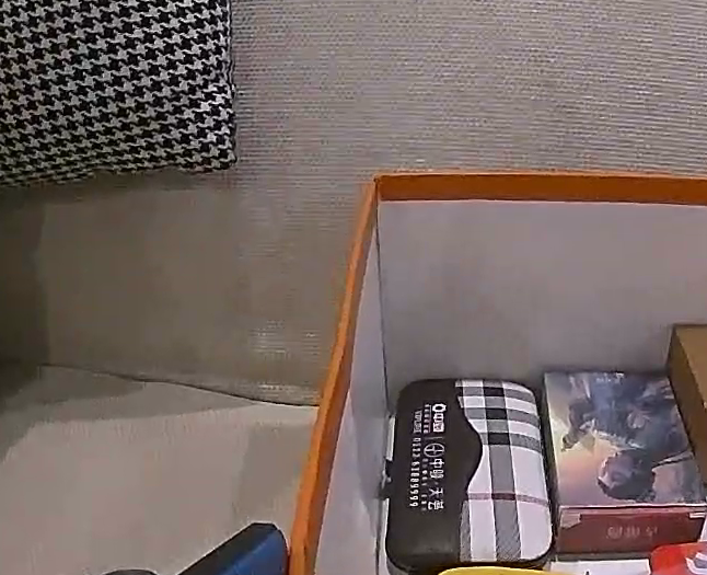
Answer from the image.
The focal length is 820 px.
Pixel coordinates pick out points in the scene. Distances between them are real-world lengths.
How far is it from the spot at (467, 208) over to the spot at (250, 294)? The distance is about 14 cm.
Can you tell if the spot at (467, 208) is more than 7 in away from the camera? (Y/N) Y.
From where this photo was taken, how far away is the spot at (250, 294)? Roughly 42 cm from the viewpoint.
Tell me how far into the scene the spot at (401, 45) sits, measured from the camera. About 38 cm from the camera.
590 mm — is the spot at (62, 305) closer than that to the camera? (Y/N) Y.
